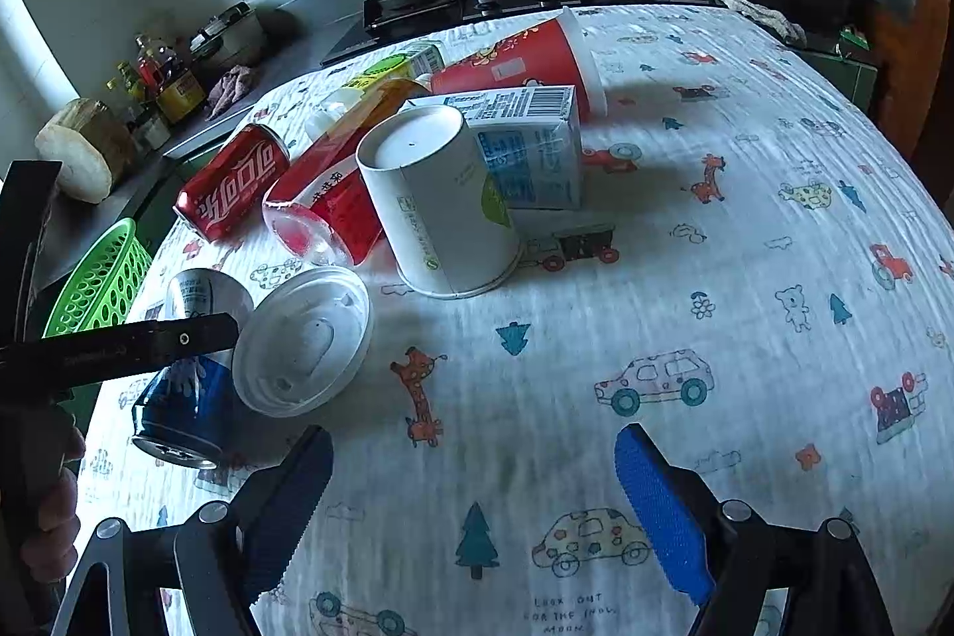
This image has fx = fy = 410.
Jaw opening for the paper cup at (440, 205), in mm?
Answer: 57 millimetres
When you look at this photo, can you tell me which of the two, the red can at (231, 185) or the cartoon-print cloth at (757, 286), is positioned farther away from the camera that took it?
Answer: The red can
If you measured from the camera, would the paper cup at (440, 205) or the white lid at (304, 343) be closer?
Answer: The paper cup
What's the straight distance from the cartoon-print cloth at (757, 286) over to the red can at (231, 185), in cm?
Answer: 38.9 centimetres
